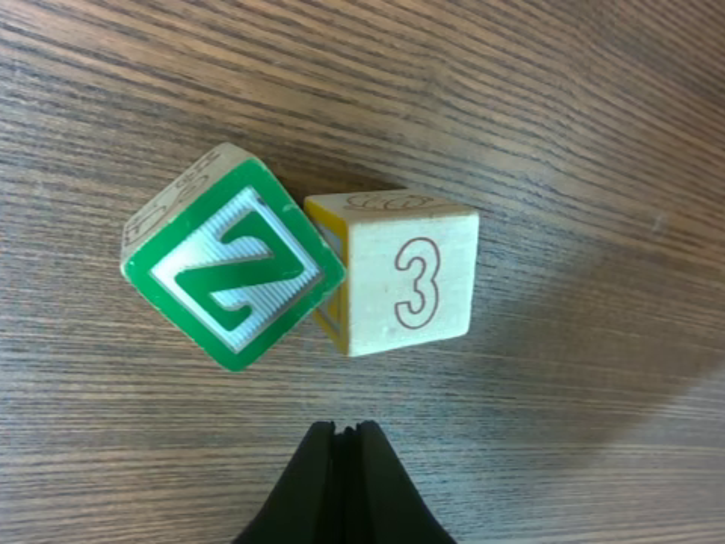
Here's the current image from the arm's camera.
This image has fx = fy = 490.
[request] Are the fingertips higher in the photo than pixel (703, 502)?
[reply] Yes.
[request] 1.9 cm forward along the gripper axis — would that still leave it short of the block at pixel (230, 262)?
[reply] No.
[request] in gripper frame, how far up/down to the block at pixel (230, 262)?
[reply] 3.6 cm up.
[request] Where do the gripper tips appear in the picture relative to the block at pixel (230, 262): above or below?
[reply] Below.
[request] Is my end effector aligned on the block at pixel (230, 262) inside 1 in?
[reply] No.
